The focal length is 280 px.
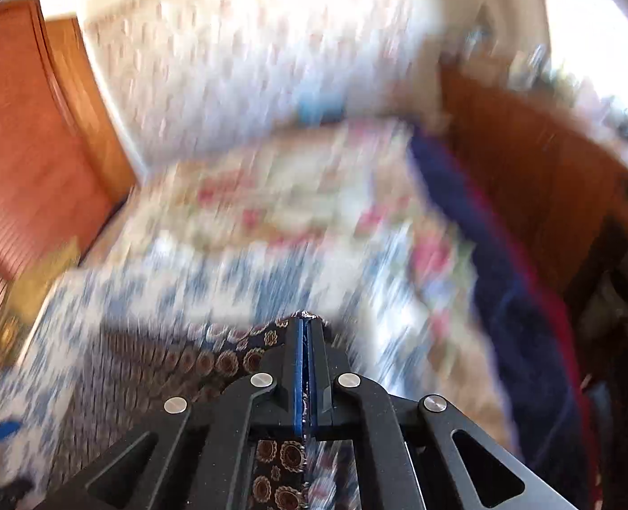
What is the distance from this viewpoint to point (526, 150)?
0.968m

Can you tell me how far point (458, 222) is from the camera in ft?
2.468

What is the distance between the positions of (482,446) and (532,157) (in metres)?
1.371

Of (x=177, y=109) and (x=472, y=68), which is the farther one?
(x=177, y=109)

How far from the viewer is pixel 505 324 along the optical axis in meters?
0.490

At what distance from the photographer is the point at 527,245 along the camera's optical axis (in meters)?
1.100

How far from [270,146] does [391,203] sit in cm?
78.7

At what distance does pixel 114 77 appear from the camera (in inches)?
60.04

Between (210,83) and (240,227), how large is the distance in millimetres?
1476

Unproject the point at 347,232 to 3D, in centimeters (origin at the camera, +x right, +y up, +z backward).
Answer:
(9.4, 6.3, -80.4)

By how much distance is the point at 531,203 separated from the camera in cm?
101.8

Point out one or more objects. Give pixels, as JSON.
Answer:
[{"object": "cloth", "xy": [225, 358]}]

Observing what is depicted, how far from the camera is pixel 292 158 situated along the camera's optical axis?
4.038 ft

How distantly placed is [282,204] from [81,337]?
762mm

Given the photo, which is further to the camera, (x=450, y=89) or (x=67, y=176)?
(x=450, y=89)

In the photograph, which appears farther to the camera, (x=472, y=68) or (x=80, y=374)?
(x=472, y=68)

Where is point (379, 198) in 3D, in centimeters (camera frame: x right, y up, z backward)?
(21.3, 18.2, -89.7)

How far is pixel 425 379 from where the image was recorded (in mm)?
457
